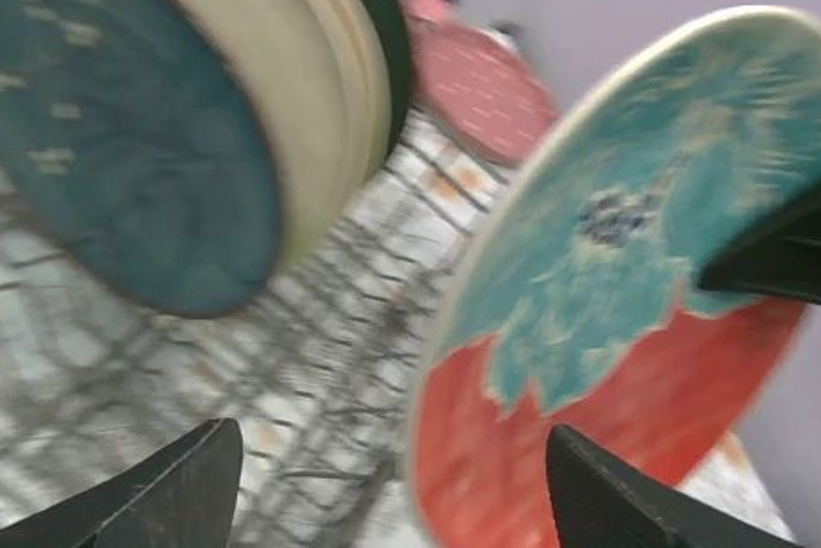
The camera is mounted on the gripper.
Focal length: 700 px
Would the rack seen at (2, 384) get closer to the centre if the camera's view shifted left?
yes
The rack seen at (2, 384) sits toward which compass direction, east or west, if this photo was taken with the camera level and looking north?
west
